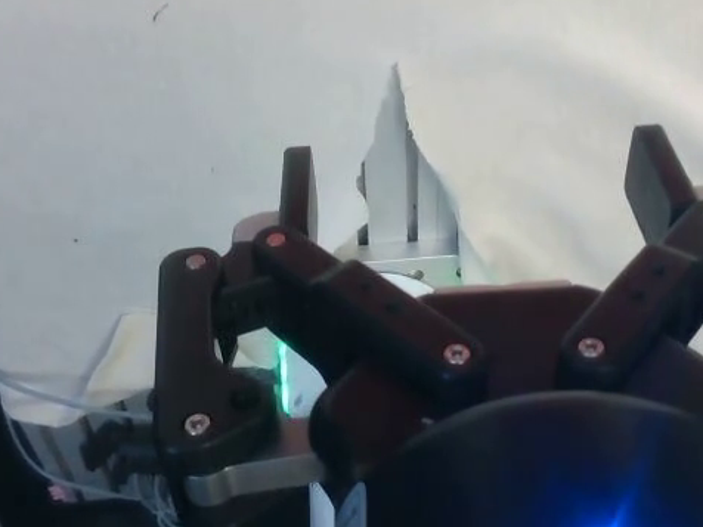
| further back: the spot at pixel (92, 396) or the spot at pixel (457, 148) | the spot at pixel (92, 396) |
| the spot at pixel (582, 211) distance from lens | 70.4 cm |
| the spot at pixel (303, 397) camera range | 69.1 cm |
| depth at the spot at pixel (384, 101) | 62.3 cm |
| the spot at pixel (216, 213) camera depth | 68.7 cm |
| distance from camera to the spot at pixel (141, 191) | 66.9 cm |
